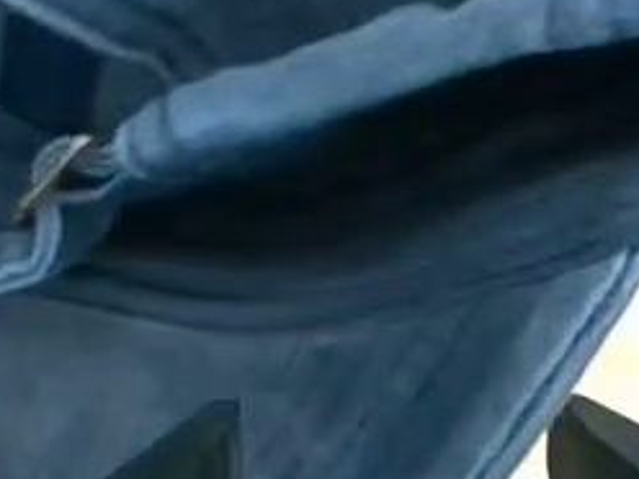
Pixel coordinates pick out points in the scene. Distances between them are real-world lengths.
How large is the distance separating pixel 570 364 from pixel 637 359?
0.04m

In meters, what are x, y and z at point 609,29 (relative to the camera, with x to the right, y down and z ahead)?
(0.033, -0.024, 0.097)

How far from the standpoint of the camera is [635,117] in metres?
0.11

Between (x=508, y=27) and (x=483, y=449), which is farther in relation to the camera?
(x=483, y=449)

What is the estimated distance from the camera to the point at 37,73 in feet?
0.43

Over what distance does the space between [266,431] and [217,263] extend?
0.095ft

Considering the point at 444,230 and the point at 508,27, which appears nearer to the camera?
the point at 508,27

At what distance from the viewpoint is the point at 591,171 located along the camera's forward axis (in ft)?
0.36

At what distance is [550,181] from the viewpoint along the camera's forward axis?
11.3 centimetres

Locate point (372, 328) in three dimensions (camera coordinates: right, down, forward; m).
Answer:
(0.008, 0.014, 0.129)

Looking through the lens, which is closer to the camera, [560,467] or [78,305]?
[560,467]

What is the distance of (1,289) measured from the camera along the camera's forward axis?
0.423 feet

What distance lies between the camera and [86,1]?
0.423ft

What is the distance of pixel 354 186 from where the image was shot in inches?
4.94

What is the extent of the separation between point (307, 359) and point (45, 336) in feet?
0.14

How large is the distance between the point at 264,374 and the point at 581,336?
0.166 ft

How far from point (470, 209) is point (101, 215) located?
5.4 cm

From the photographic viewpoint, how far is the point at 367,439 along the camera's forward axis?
0.13 m

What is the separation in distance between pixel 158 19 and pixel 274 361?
2.21 inches

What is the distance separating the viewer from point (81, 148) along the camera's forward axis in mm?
123

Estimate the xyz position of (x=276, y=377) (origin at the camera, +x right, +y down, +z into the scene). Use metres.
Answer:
(-0.007, 0.023, 0.136)
